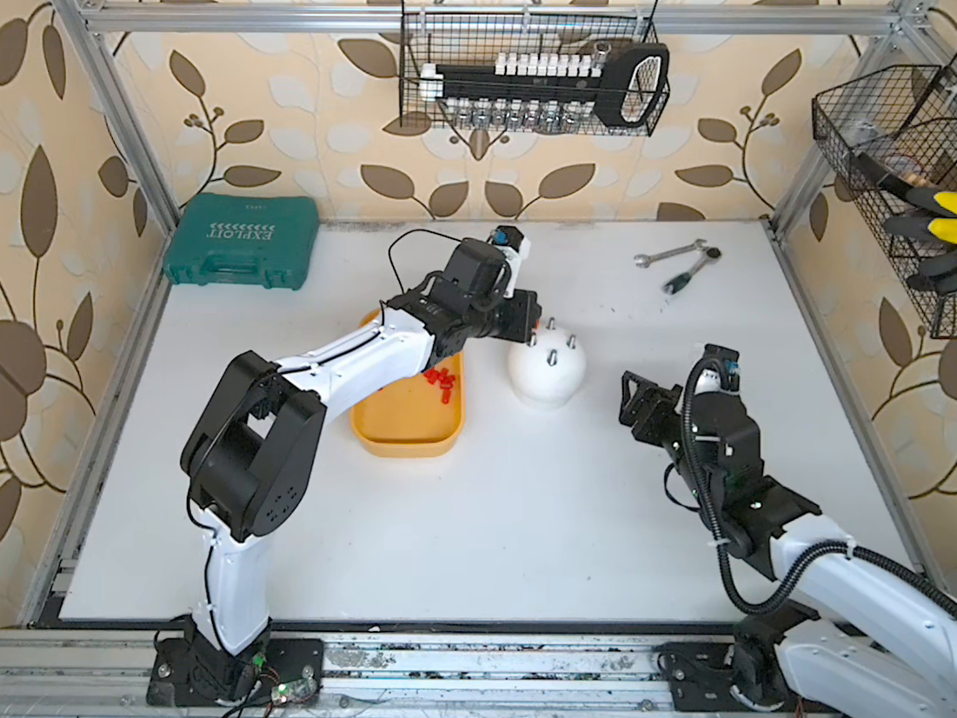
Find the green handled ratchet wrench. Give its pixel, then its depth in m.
(675, 283), 1.116 m
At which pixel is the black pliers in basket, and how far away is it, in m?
(943, 269), 0.650 m
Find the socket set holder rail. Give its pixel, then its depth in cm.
(621, 83), 84.8 cm
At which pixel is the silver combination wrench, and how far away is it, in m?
(643, 259), 1.169 m
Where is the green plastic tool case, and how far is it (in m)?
(218, 240), 1.139 m
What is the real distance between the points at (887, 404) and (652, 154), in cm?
54.6
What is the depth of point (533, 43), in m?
0.951
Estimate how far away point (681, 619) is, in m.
0.793
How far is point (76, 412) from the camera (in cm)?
97.0
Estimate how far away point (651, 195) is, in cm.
121.9
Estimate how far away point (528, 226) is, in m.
1.238
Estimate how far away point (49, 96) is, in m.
0.909
